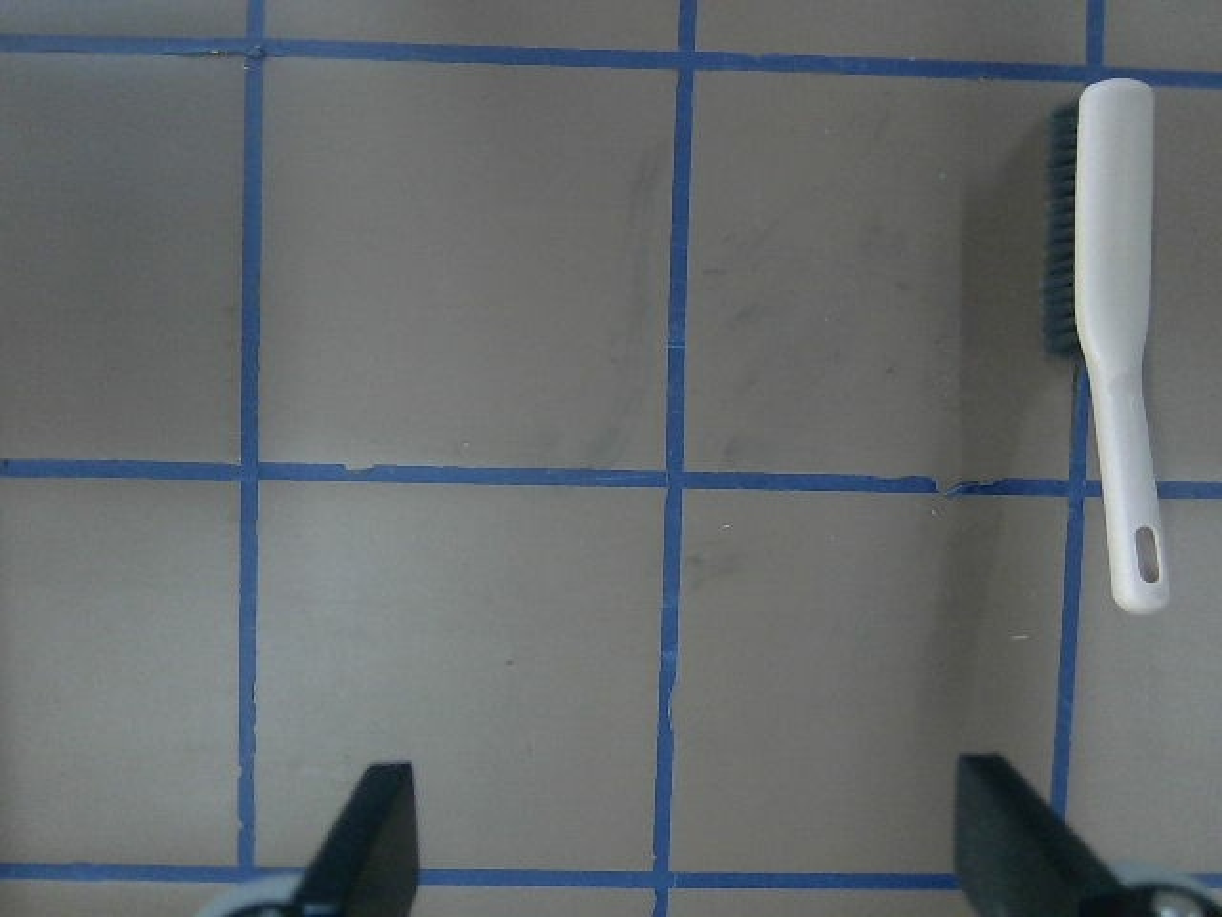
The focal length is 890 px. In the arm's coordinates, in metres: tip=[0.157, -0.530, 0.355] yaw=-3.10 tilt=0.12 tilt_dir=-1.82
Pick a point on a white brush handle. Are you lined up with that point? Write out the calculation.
White brush handle: at (1114, 205)
Where the gripper would land: (621, 570)
Error right in the image ≈ 0.255 m
Error up in the image ≈ 0.189 m
Image right, in the arm's axes = (cos(yaw), sin(yaw)) = (cos(-3.10), sin(-3.10)) = (-0.999, -0.042)
Image up, in the arm's axes = (-sin(yaw), cos(yaw)) = (0.042, -0.999)
Move = error right × image right + error up × image up = 0.255 × (-0.999, -0.042) + 0.189 × (0.042, -0.999) = (-0.247, -0.200) m
New position = tip + move = (0.157, -0.530) + (-0.247, -0.200) = (-0.090, -0.730) m
Length of the move = √((-0.247)² + (-0.200)²) = 0.318 m
Lined up (within 0.02 m)? 0.318 ≥ 0.02, so no
